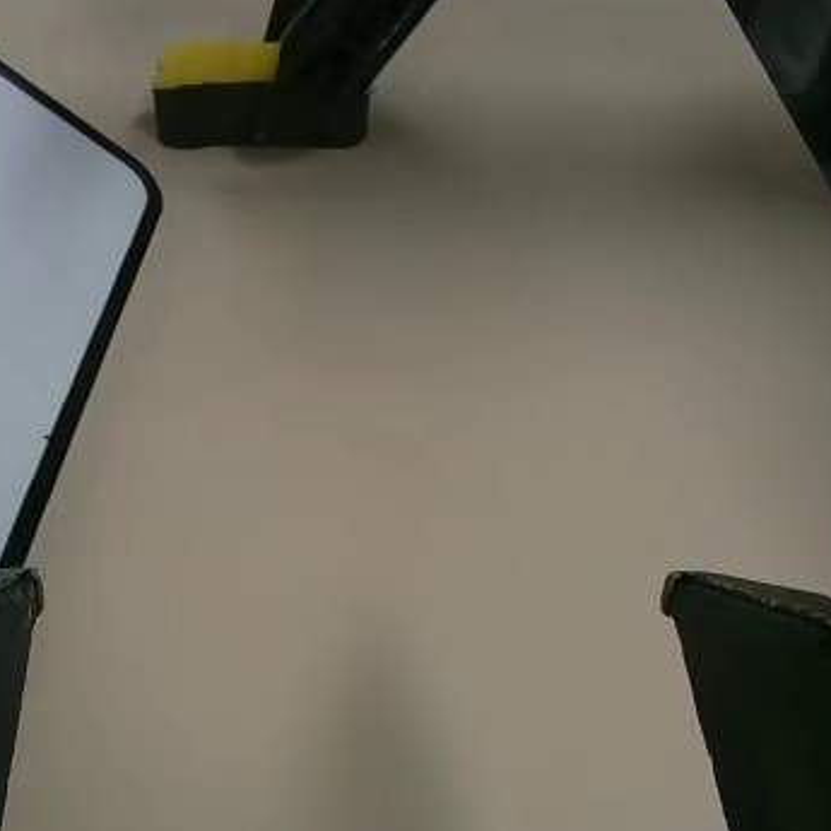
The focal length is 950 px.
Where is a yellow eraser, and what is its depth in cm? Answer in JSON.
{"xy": [186, 66], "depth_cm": 28.5}
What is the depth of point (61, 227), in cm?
24.4
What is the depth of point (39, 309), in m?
0.225
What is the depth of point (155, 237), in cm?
27.7
